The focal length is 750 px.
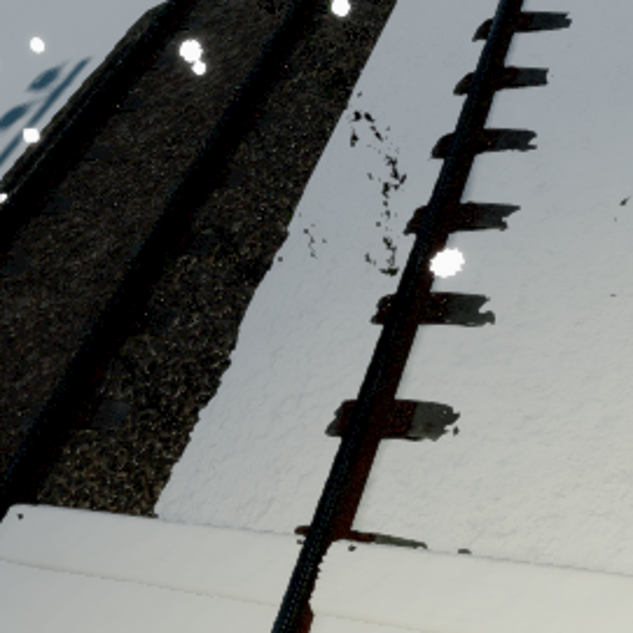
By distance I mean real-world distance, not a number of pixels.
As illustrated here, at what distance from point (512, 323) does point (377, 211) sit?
1.58 metres

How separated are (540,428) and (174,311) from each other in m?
3.07

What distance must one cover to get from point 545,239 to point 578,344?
2.94 ft

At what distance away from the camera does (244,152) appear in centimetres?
693

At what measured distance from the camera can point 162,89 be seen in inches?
342

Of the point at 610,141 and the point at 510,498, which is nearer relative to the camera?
the point at 510,498

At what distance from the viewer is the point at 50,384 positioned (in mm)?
5795

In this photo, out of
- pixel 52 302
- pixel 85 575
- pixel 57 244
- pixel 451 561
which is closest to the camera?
pixel 451 561

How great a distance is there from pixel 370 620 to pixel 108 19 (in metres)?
10.1

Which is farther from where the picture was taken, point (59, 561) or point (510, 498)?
point (59, 561)

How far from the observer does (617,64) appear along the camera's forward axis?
17.7ft

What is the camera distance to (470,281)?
456cm

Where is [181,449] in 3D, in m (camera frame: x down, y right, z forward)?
(0.86, -0.82, 4.88)

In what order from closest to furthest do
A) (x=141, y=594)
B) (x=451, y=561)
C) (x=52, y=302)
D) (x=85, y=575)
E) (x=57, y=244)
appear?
1. (x=451, y=561)
2. (x=141, y=594)
3. (x=85, y=575)
4. (x=52, y=302)
5. (x=57, y=244)

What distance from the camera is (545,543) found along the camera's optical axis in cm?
323

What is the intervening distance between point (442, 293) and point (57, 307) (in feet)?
11.4

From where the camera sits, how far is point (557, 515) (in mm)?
3306

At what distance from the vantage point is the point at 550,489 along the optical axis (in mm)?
3391

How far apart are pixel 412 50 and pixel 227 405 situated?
12.7ft

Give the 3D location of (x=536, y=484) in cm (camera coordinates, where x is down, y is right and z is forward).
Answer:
(82, 107, 343)

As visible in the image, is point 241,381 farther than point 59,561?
Yes

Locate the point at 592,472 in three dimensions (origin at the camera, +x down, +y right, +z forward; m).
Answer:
(0.75, 1.32, 3.36)

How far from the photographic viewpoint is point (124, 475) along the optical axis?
16.0 ft
